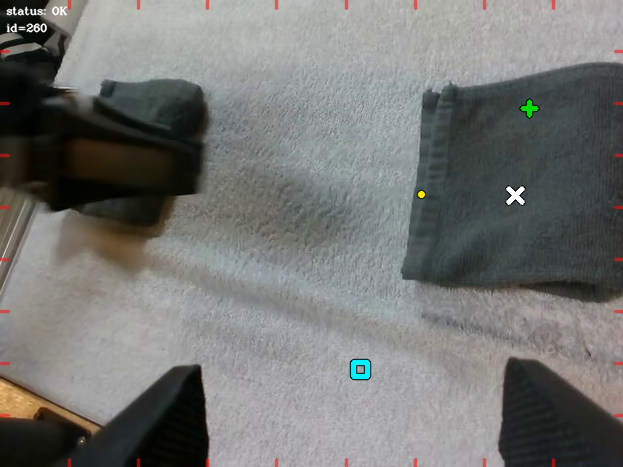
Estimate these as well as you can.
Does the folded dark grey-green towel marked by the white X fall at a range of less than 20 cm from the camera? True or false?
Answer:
false
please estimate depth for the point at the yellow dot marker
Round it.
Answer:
40 cm
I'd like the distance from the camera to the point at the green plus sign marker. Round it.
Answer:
39 cm
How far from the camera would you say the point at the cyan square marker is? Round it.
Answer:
40 cm
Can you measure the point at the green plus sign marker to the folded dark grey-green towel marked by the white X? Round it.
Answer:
6 cm
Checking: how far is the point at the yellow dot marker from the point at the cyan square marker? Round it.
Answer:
12 cm
